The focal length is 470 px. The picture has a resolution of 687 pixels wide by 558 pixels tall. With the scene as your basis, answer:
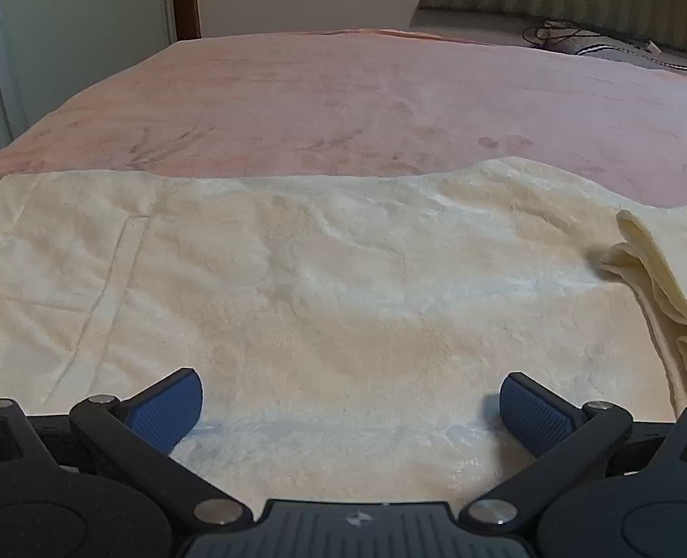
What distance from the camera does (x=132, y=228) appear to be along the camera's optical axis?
0.214 metres

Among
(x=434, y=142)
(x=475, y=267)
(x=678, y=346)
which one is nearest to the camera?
(x=678, y=346)

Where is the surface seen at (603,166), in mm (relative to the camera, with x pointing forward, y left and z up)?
(331, -211, 91)

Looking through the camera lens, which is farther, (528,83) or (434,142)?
(528,83)

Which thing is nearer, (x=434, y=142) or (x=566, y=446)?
(x=566, y=446)

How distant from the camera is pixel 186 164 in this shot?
12.18 inches

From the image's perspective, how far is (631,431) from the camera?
0.270 feet

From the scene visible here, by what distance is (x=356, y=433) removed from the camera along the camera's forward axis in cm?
15.3

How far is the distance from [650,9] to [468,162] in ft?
4.785

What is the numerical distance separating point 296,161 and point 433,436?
0.223m

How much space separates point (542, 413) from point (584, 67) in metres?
0.686

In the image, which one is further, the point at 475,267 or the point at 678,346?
the point at 475,267

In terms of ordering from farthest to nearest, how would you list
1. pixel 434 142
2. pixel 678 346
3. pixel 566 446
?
1. pixel 434 142
2. pixel 678 346
3. pixel 566 446

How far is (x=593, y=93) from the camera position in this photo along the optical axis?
49.5 cm

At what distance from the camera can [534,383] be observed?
0.432 ft

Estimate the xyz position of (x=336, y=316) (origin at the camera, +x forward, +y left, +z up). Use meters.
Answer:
(0.195, 0.003, -0.016)

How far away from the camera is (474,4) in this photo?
48.41 inches

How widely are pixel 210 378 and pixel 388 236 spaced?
0.365 ft

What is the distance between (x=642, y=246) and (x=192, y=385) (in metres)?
0.205

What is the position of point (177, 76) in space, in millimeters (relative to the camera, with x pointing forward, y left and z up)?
(499, 201, 241)

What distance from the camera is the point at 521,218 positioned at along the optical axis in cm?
25.2

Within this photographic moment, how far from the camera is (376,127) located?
370 millimetres

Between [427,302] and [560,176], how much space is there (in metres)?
0.122
